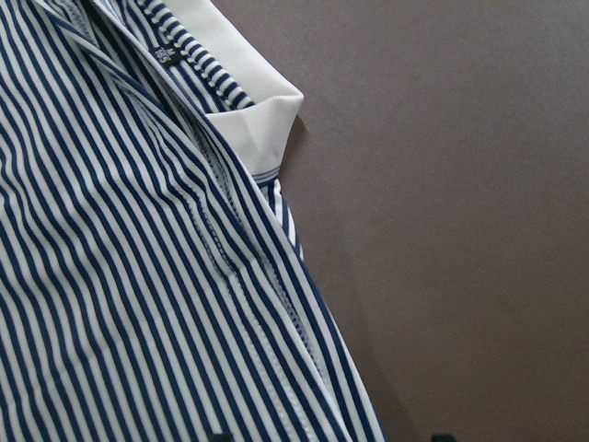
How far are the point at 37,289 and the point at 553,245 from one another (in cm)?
23.2

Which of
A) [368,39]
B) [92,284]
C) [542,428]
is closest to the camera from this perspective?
[542,428]

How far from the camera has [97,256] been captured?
0.647 ft

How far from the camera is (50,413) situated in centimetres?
17.8

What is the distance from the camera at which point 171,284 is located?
0.623 ft

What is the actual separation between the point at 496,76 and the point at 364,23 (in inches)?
2.89

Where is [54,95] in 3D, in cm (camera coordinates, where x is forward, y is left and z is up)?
(22.4, 12.7, 6.6)

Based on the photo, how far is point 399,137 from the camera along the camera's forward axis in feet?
0.679

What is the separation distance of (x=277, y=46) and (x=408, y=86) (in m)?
0.072

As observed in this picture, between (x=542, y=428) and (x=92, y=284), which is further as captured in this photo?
(x=92, y=284)

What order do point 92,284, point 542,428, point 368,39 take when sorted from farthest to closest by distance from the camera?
point 368,39
point 92,284
point 542,428

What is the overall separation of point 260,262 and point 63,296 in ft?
0.300

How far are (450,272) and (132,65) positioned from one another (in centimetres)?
19.1

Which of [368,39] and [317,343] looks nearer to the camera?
[317,343]

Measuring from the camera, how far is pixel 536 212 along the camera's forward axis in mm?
192

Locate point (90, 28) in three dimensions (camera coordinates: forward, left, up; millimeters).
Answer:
(236, 114, 107)

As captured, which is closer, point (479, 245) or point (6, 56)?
point (479, 245)

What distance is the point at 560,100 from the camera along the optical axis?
0.207m

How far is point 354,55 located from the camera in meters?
0.222

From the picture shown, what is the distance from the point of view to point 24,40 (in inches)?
9.40

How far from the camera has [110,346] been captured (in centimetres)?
18.5

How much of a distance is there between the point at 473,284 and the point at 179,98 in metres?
0.161

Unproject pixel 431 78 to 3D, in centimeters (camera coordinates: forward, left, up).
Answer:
(21.5, -6.9, 7.1)
